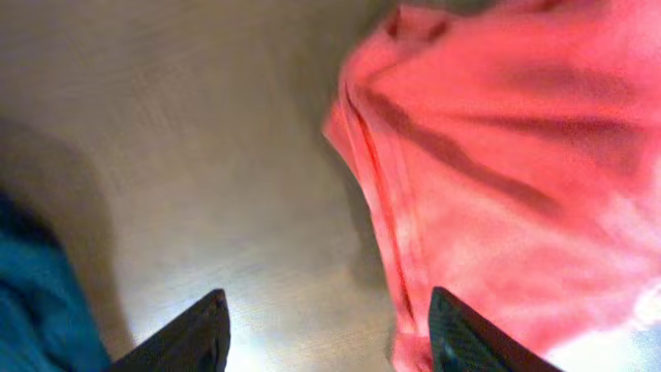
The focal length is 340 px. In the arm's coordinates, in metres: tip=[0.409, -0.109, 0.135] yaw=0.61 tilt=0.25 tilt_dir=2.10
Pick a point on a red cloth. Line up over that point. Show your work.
Red cloth: pixel (492, 125)
Spot straight below the gripper: (326, 194)
Offset right in the picture ~ 0.109 m
Offset up in the picture ~ 0.049 m
Picture right, in the arm's axes = (cos(yaw), sin(yaw)) = (cos(0.61), sin(0.61)) = (0.820, 0.573)
Picture up, in the arm's axes = (-sin(yaw), cos(yaw)) = (-0.573, 0.820)
Move = offset right * picture right + offset up * picture up = 0.109 * (0.820, 0.573) + 0.049 * (-0.573, 0.820) = (0.061, 0.103) m
Goal = tip + move = (0.409, -0.109) + (0.061, 0.103) = (0.470, -0.006) m
Distance to move = sqrt(0.061**2 + 0.103**2) = 0.120 m
Lined up already (within 0.02 m)? 0.120 >= 0.02, so no
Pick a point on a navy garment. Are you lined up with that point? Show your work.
Navy garment: pixel (49, 335)
Spot straight below the gripper: (326, 194)
Offset right in the picture ~ -0.176 m
Offset up in the picture ~ -0.086 m
Picture right, in the arm's axes = (cos(yaw), sin(yaw)) = (cos(0.61), sin(0.61)) = (0.820, 0.573)
Picture up, in the arm's axes = (-sin(yaw), cos(yaw)) = (-0.573, 0.820)
Move = offset right * picture right + offset up * picture up = -0.176 * (0.820, 0.573) + (-0.086) * (-0.573, 0.820) = (-0.095, -0.171) m
Goal = tip + move = (0.409, -0.109) + (-0.095, -0.171) = (0.314, -0.280) m
Distance to move = sqrt((-0.095)**2 + (-0.171)**2) = 0.196 m
Lined up (within 0.02 m)? 0.196 >= 0.02, so no
